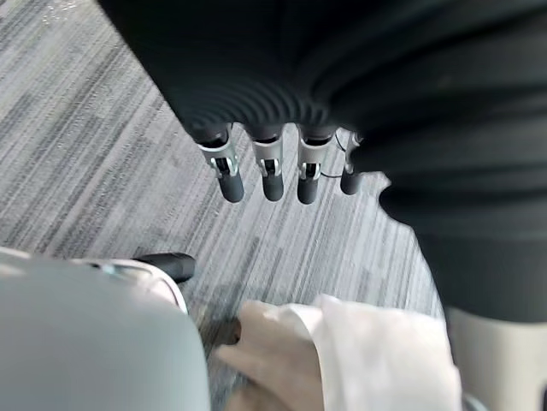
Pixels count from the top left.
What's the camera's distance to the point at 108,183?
50.1 cm, roughly.
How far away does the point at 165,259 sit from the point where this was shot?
About 50.6 cm from the camera.
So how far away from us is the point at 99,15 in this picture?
I'd say 54.5 cm.
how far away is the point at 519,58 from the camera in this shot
It's roughly 4.3 cm from the lens.
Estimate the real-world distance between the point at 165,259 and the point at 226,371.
Roughly 26.0 cm in a straight line.
